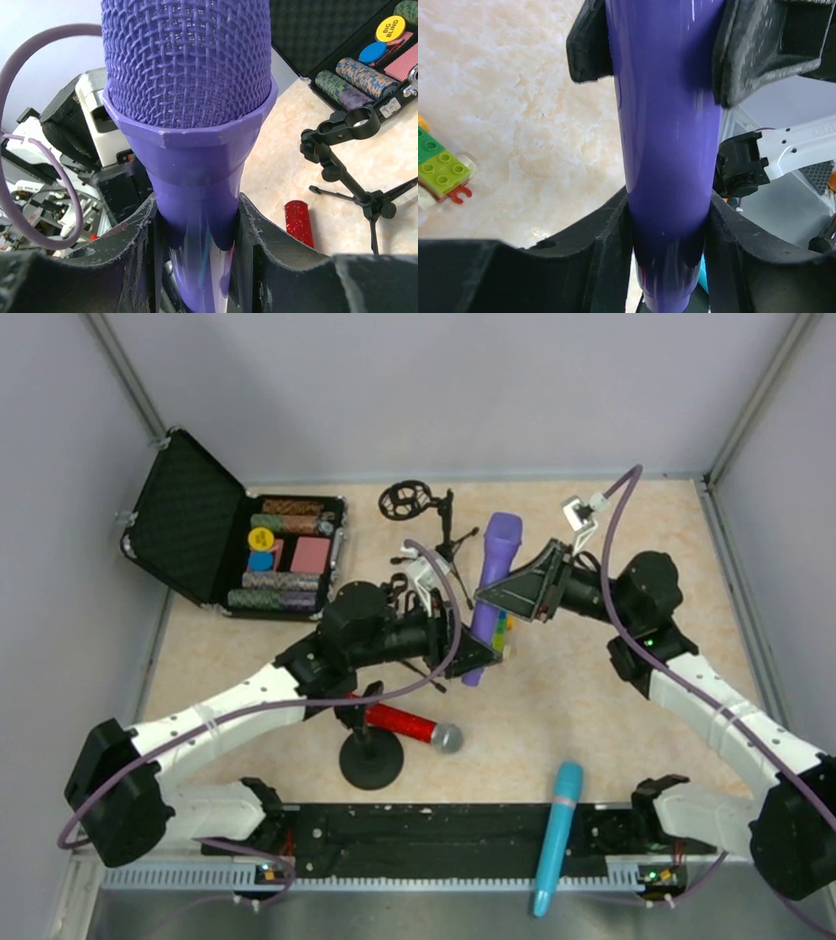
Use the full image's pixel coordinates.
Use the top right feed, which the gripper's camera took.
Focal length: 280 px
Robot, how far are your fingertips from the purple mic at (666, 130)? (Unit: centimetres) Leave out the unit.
8
